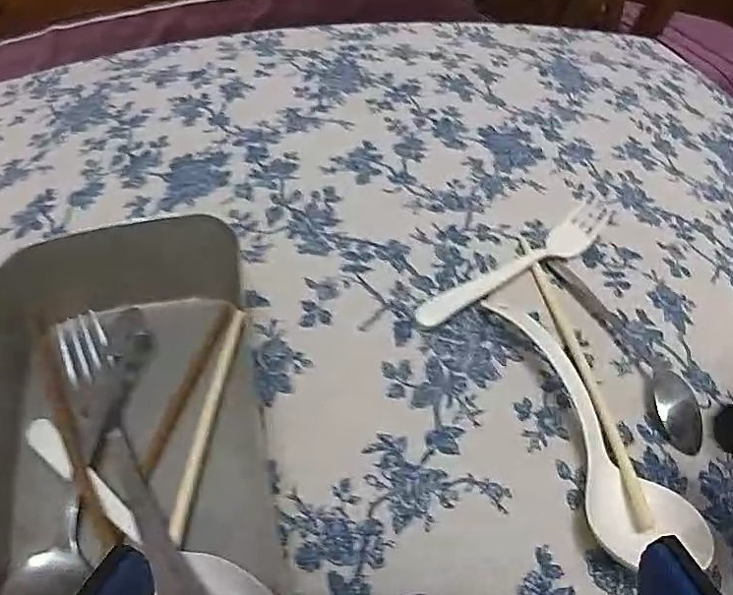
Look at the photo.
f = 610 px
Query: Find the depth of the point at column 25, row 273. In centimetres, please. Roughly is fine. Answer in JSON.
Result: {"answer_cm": 26}
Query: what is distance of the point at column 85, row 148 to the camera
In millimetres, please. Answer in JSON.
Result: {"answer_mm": 433}
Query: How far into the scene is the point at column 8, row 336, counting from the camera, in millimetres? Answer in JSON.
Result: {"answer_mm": 254}
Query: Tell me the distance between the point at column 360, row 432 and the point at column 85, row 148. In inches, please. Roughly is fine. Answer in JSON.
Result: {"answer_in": 13}
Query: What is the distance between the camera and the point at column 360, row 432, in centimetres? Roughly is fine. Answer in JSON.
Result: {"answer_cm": 26}
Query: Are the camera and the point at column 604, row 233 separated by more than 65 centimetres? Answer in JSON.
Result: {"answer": false}
